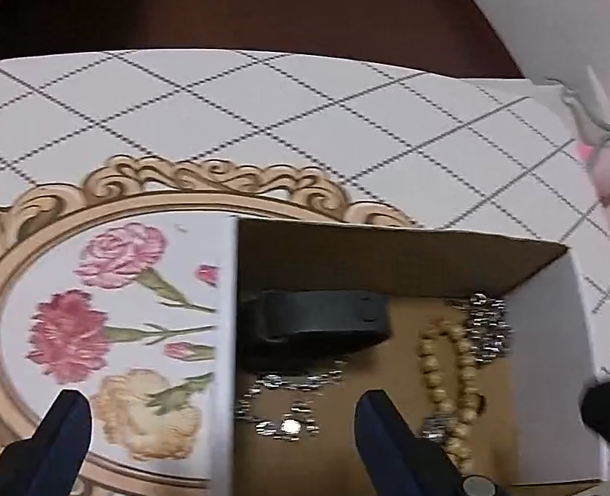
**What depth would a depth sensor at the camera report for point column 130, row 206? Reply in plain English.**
Roughly 0.245 m.

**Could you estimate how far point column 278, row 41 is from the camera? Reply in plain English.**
Close to 1.029 m.

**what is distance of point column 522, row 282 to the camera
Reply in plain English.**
Looks like 0.248 m.

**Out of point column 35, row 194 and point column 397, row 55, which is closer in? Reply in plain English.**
Point column 35, row 194, it seems.

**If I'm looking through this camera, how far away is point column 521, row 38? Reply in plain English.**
I'd say 1.032 m.

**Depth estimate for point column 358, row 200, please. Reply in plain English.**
0.281 m or so.

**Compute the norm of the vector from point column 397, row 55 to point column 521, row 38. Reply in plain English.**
My estimate is 0.356 m.

